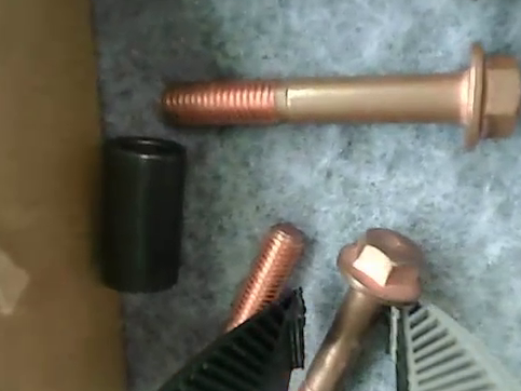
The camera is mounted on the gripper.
Prompt: Can you estimate how wide the loose sleeve @ (144, 214) actually is? Reply in plain English.
Response: The real width of the loose sleeve @ (144, 214) is roughly 19 millimetres.

Prompt: In the actual world, the bolt @ (354, 331) is how far from the loose sleeve @ (144, 214)? Reply in plain English.
Response: The bolt @ (354, 331) and the loose sleeve @ (144, 214) sit about 57 millimetres from each other.

Prompt: How long would the loose sleeve @ (144, 214) be if I held it up to a ruler? Reply in plain English.
Response: End to end, the loose sleeve @ (144, 214) spans about 37 millimetres.

